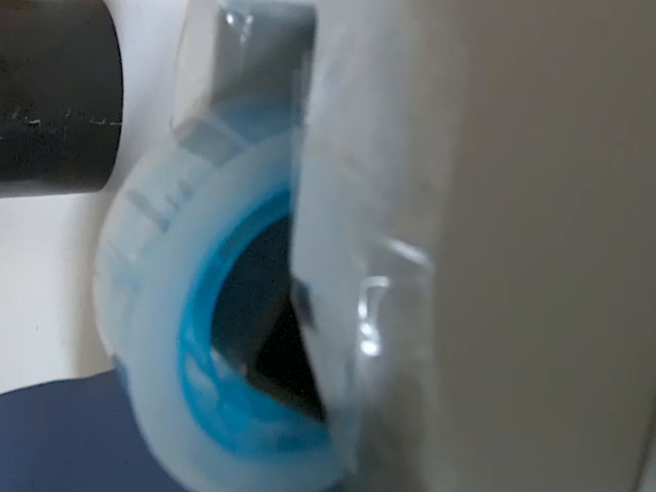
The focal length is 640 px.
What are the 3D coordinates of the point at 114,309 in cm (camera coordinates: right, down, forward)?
(-2.6, 0.7, 7.6)

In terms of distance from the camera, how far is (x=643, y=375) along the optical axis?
0.291ft

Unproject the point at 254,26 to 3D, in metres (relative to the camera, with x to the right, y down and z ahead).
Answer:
(-0.009, -0.026, 0.077)

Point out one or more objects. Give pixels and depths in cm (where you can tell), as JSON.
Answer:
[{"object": "black tape roll", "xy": [46, 92], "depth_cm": 22.6}, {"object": "clear tape roll", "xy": [220, 330]}]

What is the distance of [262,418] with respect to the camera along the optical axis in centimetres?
8.1

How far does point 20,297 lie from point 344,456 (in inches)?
15.29

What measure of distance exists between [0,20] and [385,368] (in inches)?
8.60

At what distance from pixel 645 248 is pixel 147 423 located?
6.1 cm

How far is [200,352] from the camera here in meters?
0.07

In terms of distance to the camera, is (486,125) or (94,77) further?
(94,77)

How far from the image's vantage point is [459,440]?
0.07m

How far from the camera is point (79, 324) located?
307 millimetres

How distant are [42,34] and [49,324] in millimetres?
176

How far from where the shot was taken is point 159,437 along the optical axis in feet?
0.25

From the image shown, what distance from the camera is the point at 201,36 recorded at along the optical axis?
85 mm

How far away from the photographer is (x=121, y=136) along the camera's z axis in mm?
247

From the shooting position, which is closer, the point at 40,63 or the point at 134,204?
the point at 134,204
